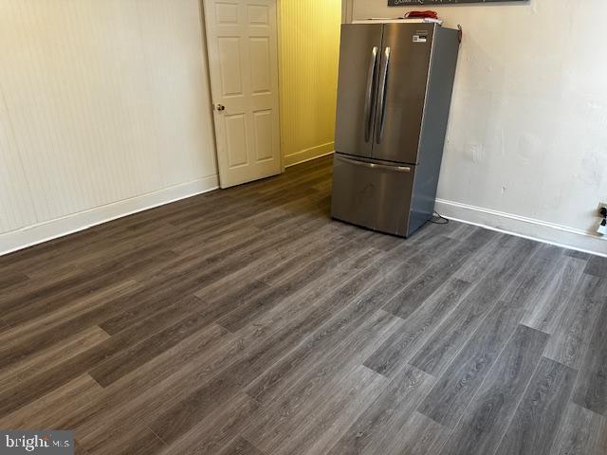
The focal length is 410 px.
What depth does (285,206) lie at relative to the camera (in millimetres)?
4258

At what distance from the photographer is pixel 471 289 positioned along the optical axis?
9.24 ft

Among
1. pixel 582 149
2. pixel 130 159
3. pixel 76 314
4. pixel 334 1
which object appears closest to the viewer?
pixel 76 314

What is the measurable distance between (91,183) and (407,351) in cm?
301

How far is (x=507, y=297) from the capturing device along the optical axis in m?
2.73

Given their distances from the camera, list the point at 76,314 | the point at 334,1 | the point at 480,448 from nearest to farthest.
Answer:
the point at 480,448 < the point at 76,314 < the point at 334,1

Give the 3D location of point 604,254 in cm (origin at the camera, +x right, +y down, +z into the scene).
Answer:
(239, 21, 325)

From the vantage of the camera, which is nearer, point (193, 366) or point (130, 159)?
point (193, 366)

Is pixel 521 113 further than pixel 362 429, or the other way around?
pixel 521 113

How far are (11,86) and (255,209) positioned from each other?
7.20ft

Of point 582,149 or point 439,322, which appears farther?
point 582,149

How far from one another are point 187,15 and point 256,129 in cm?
138

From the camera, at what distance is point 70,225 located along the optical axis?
11.8 ft

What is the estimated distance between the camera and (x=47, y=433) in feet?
5.80

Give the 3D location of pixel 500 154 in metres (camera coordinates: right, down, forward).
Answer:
(1.70, -0.63, 3.54)

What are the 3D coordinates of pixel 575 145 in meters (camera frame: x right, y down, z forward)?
(2.12, -0.64, 3.19)

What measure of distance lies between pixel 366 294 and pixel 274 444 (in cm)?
125

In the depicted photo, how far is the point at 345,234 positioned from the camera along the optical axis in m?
3.63

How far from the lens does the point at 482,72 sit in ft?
11.3

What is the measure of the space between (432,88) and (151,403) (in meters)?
2.85

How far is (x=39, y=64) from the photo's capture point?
3.11m

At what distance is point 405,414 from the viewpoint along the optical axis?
6.15 ft

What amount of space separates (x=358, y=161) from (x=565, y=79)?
5.51ft
